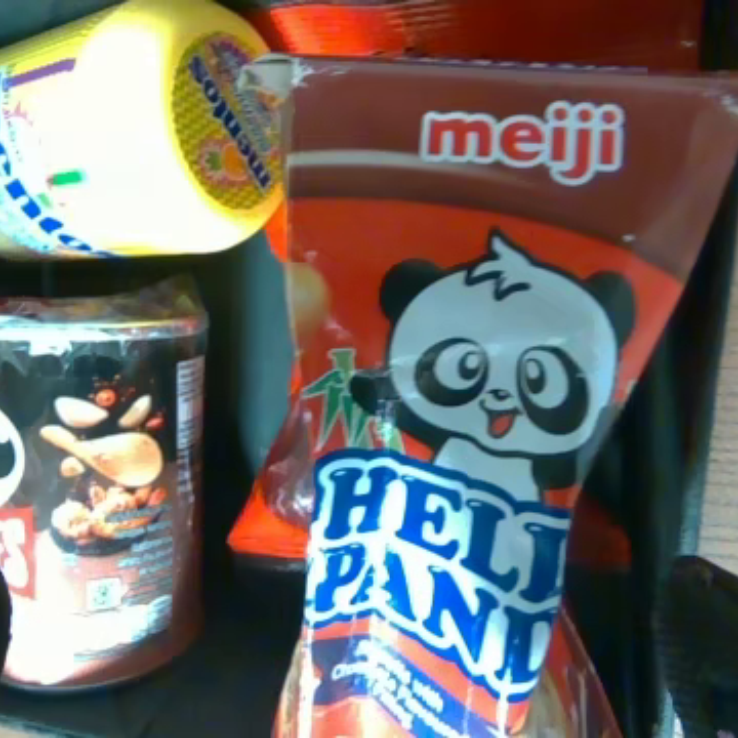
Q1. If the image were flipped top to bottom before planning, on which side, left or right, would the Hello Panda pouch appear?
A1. Right.

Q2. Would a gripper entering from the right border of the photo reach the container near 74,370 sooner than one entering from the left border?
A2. No.

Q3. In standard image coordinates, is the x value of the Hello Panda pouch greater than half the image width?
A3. Yes.

